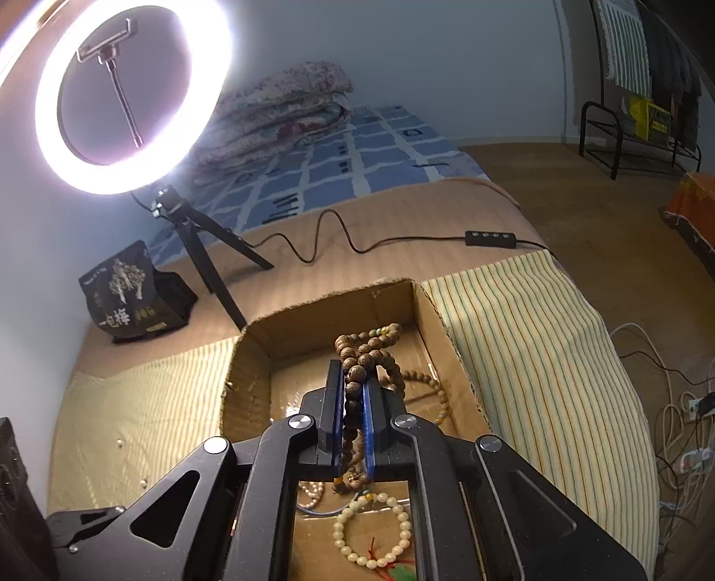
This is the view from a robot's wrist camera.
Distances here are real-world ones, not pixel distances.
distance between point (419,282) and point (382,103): 132.4 centimetres.
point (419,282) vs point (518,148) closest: Point (419,282).
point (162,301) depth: 32.8 centimetres.
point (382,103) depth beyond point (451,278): 88.7 centimetres.
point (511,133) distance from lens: 124.5 centimetres.
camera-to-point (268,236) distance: 46.9 centimetres.
